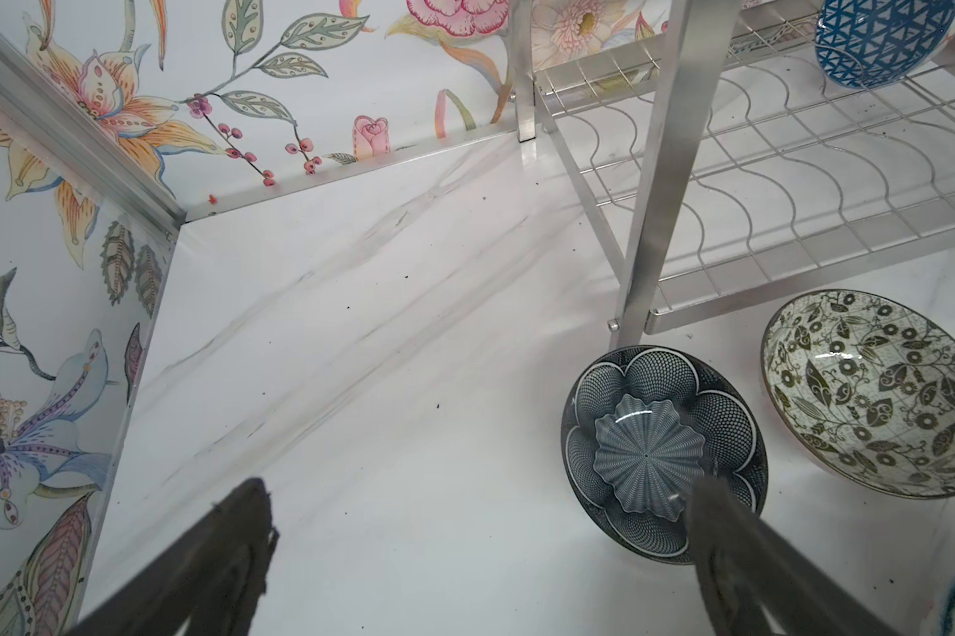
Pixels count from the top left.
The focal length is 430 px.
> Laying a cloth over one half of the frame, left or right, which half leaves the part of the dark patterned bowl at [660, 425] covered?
right
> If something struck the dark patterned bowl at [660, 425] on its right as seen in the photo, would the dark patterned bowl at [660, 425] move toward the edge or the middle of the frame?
the middle
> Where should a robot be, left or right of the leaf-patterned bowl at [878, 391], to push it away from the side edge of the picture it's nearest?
right
